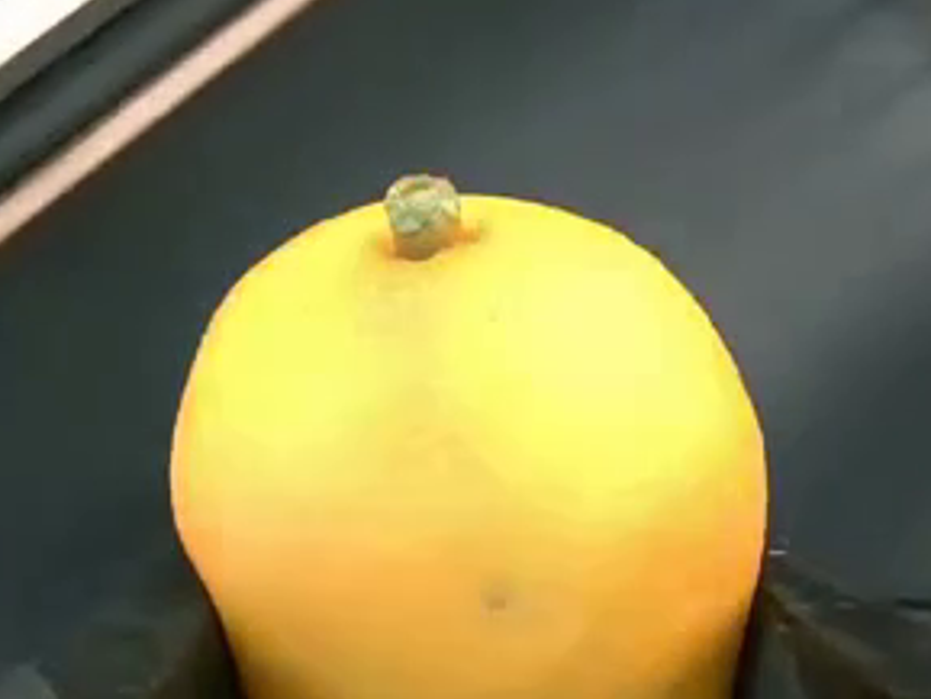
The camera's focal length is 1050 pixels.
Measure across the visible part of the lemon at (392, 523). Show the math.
Actual size ≈ 5.2 cm
Endpoints: (170, 476), (750, 601)
Size in pixels = √((750 - 170)² + (601 - 476)²) = 593 px
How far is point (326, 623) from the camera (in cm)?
8.3
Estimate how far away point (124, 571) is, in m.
0.250
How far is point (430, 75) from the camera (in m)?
0.273
